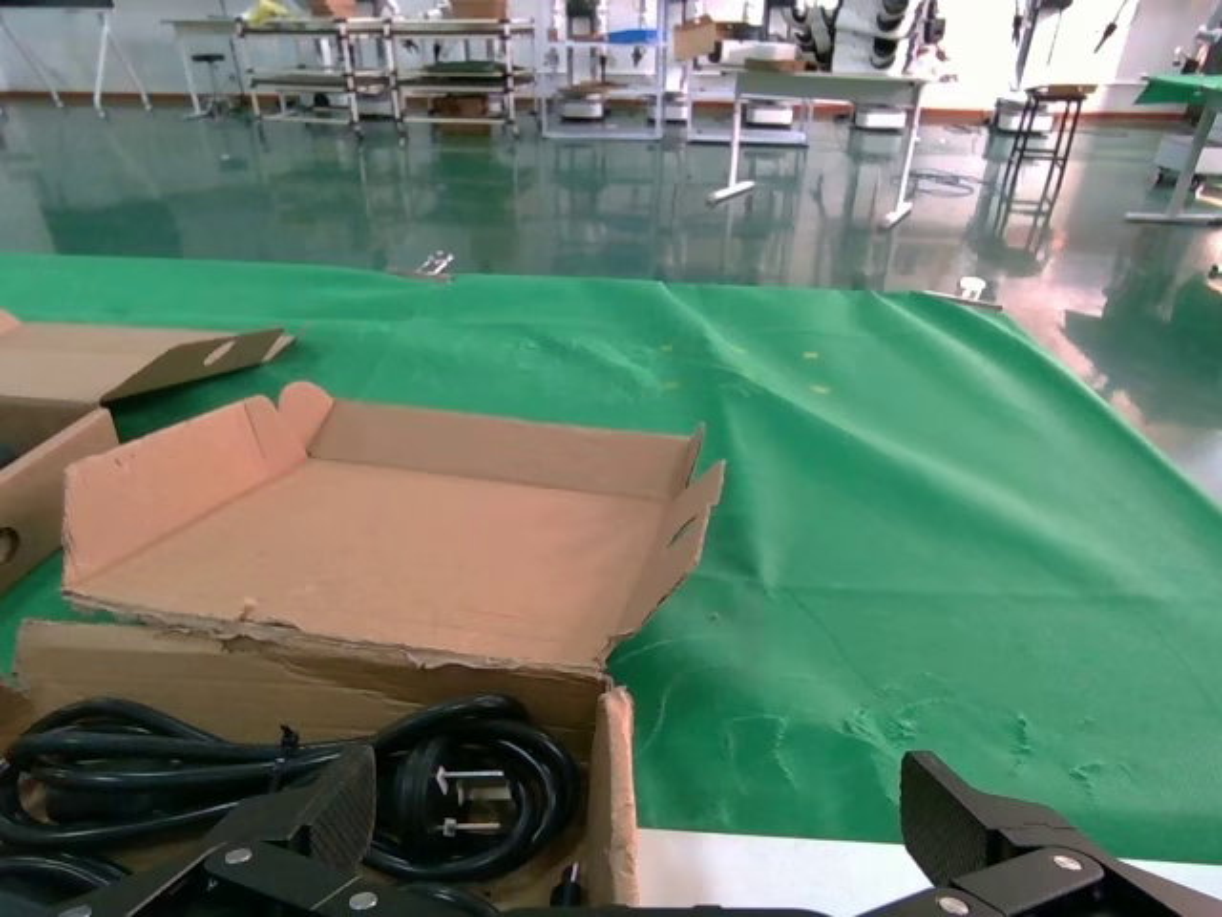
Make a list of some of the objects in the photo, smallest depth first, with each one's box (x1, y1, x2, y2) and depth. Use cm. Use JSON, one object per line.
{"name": "black power cable", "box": [0, 850, 130, 898], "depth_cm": 22.5}
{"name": "black power cable", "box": [0, 695, 580, 885], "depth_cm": 23.6}
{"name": "white folding table", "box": [638, 829, 1222, 915], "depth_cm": 24.4}
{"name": "open cardboard box", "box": [0, 384, 724, 904], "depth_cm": 33.6}
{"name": "green cloth", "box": [0, 256, 1222, 860], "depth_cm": 39.3}
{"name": "open cardboard box", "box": [0, 311, 292, 594], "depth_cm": 44.0}
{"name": "white folding table", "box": [706, 69, 928, 229], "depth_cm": 271.9}
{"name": "open cardboard box", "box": [672, 15, 729, 61], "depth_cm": 301.5}
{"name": "black stool", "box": [1001, 84, 1096, 214], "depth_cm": 363.5}
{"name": "metal shelf rack", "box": [684, 65, 813, 147], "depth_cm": 419.3}
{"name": "metal shelf rack", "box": [537, 0, 668, 141], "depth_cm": 444.6}
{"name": "black stool", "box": [187, 52, 229, 120], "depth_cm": 514.3}

